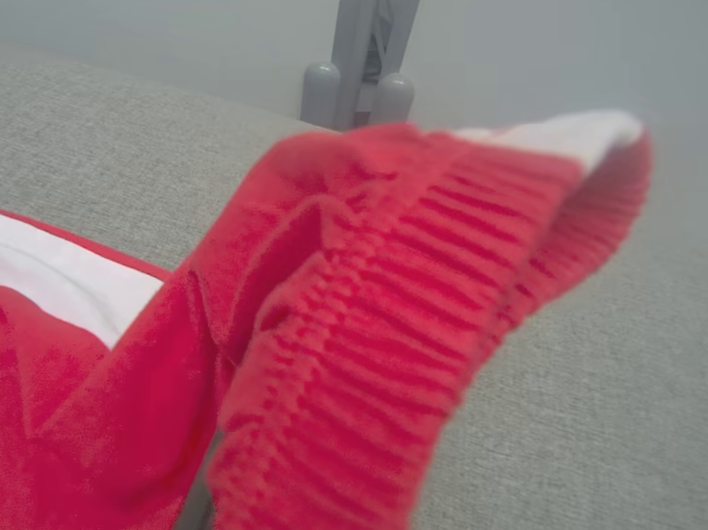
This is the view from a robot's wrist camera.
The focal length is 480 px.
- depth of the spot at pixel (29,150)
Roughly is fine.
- 212 millimeters.
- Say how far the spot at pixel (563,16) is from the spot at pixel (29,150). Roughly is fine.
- 415 millimeters.
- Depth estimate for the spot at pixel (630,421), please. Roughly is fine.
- 192 millimeters.
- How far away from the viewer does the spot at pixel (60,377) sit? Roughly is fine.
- 131 millimeters.
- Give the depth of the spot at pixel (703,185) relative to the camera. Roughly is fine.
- 507 millimeters.
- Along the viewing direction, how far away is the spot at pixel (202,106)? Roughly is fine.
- 267 millimeters.
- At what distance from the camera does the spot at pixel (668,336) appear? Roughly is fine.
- 228 millimeters.
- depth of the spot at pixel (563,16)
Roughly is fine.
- 421 millimeters.
